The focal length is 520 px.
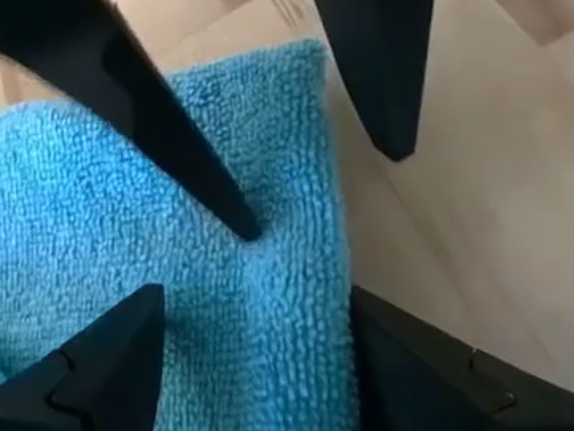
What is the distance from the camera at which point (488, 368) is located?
0.073 metres

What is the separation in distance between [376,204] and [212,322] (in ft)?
0.139

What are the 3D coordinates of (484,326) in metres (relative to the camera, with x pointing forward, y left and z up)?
(0.101, -0.036, -0.021)

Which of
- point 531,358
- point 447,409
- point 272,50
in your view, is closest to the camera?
point 447,409

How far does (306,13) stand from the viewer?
0.428ft

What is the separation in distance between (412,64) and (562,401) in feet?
0.184

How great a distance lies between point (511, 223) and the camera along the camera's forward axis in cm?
10.6

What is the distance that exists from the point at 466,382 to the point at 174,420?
0.198 ft

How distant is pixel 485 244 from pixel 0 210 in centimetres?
11.6

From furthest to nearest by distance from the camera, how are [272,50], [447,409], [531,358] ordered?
[272,50]
[531,358]
[447,409]

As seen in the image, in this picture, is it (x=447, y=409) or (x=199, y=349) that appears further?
(x=199, y=349)

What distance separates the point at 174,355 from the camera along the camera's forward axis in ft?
0.352

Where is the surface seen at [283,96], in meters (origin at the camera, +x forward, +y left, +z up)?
(0.116, 0.001, 0.026)

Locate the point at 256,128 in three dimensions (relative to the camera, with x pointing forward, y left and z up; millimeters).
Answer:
(115, 7, 20)

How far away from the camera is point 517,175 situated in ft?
0.355

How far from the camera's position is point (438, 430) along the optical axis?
71 millimetres

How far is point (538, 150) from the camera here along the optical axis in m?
0.109

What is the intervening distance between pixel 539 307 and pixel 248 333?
54 mm

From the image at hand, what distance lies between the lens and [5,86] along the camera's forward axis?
0.476 ft

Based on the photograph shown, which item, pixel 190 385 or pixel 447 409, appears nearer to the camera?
pixel 447 409

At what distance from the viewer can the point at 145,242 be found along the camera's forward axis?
4.59 inches

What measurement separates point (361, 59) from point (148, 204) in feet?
0.188

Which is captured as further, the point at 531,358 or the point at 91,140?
the point at 91,140
